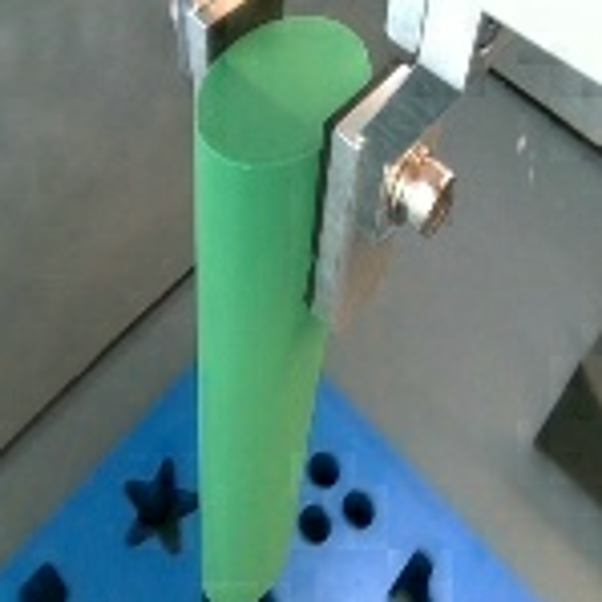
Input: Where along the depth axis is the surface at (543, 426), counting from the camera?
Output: 435 millimetres or so.
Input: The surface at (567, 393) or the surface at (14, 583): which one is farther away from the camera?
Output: It would be the surface at (567, 393).
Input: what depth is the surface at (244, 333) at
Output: Approximately 145 millimetres.
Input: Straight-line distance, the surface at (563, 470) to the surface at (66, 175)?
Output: I get 371 millimetres.
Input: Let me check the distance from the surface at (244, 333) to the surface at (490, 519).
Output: Roughly 322 millimetres in a straight line.
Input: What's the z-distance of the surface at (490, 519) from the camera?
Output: Roughly 418 millimetres.
